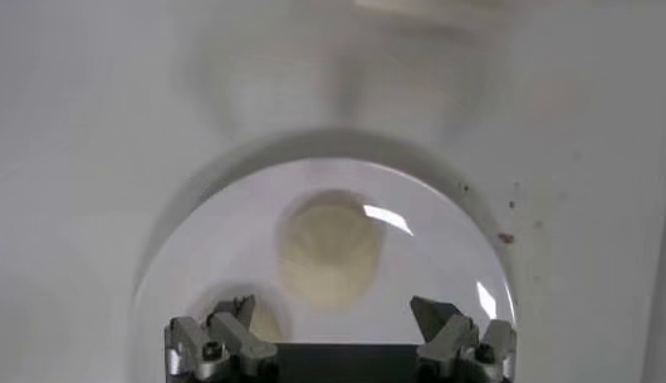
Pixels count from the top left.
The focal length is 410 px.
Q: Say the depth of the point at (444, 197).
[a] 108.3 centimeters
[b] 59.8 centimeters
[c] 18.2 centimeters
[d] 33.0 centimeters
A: [d]
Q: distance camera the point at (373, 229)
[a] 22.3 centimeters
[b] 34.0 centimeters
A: [b]
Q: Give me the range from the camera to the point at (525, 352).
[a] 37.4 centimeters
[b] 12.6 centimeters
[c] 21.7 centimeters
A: [a]
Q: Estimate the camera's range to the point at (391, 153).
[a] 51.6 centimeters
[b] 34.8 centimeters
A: [b]
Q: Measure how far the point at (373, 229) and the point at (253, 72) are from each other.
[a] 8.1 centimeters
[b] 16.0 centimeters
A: [b]
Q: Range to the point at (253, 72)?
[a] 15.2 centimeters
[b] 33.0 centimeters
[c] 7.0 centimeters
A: [b]
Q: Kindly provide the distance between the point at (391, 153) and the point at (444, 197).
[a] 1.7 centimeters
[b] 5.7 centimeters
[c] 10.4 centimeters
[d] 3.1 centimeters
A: [b]
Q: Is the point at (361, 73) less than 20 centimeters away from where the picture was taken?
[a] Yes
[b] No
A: [b]
